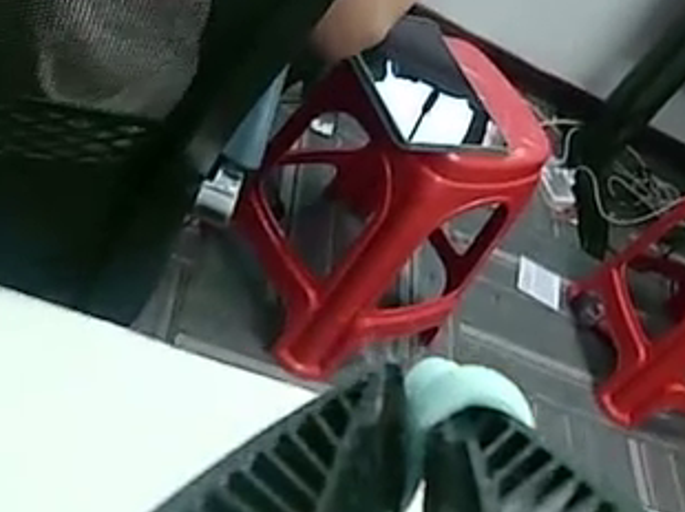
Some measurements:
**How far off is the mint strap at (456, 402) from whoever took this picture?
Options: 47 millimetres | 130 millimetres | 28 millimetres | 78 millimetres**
130 millimetres

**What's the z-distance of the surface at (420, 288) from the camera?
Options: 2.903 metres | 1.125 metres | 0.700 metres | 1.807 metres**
1.807 metres

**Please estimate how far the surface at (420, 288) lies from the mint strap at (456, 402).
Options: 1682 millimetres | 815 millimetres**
1682 millimetres

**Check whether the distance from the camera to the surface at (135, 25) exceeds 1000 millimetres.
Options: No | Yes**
No

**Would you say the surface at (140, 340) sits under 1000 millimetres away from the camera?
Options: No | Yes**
Yes

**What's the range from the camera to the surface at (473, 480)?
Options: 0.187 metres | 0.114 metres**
0.114 metres

